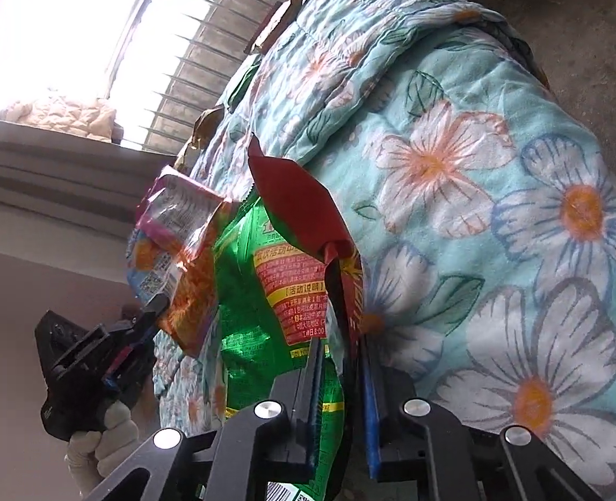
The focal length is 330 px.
(1) What's the distance from my viewpoint to the blue bag at (176, 234)?
a. 28 cm
b. 40 cm
Solution: a
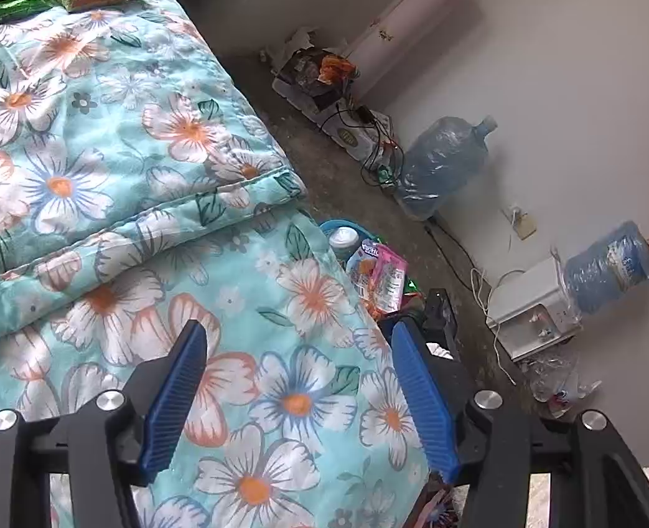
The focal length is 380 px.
(2) What's the distance from my viewpoint to the floral quilt at (7, 185)?
a. 29 cm
b. 7 cm
c. 3 cm
d. 14 cm
Solution: d
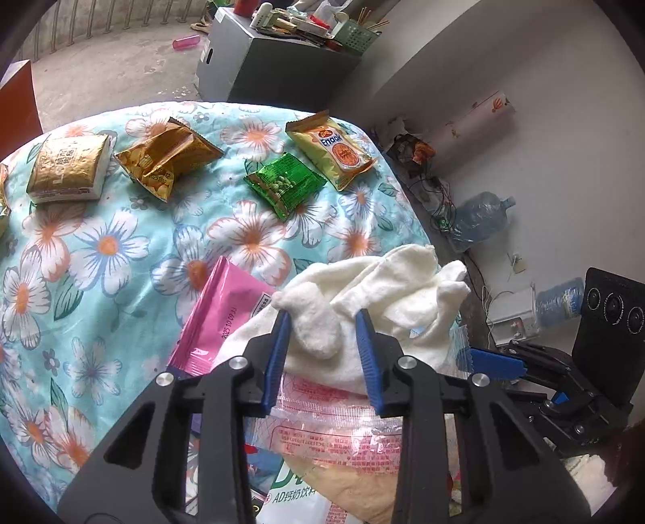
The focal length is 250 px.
(3) What's the distance from my viewpoint to the pink packet at (222, 319)?
a. 15 cm
b. 4 cm
c. 7 cm
d. 2 cm
Solution: a
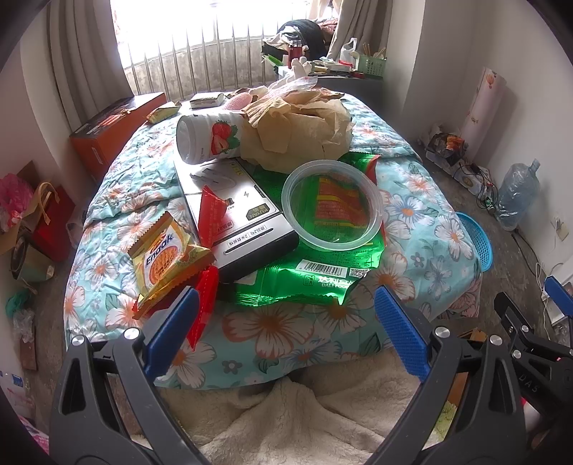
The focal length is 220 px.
(4) What's the distance from my viewpoint to the orange box at (111, 132)?
a. 64 cm
b. 22 cm
c. 13 cm
d. 38 cm
Solution: a
